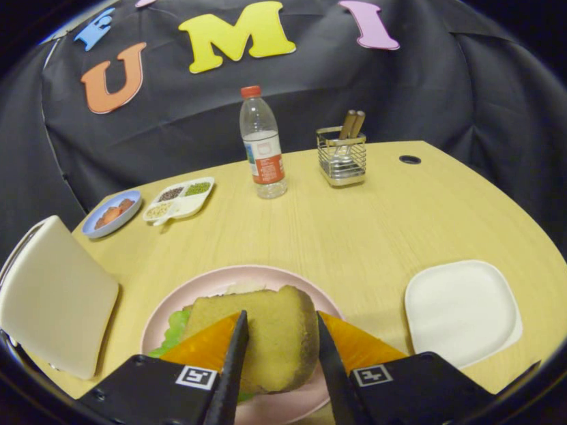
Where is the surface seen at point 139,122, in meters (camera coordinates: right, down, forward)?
(-0.521, -0.380, 0.602)

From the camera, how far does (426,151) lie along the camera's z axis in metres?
0.543

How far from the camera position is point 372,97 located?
2.080ft

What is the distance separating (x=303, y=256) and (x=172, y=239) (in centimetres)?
23.5

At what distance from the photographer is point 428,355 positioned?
2.31 inches

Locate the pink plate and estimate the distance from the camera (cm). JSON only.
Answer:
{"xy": [224, 280], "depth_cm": 23.3}

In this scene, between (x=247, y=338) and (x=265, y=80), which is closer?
(x=247, y=338)

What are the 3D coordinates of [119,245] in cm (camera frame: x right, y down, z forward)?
(-34.4, 7.4, 35.8)

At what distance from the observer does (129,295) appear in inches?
9.53

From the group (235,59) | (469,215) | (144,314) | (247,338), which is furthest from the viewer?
(235,59)

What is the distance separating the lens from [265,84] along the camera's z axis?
602 millimetres

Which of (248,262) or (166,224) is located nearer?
(248,262)

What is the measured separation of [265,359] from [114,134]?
915 millimetres

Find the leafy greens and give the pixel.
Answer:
(174, 331)

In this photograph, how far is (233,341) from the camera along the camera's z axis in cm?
9.8

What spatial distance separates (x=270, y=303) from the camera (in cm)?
15.2

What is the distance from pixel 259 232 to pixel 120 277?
259 millimetres

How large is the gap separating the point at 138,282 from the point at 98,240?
0.848 feet

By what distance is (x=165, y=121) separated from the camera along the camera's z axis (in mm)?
625
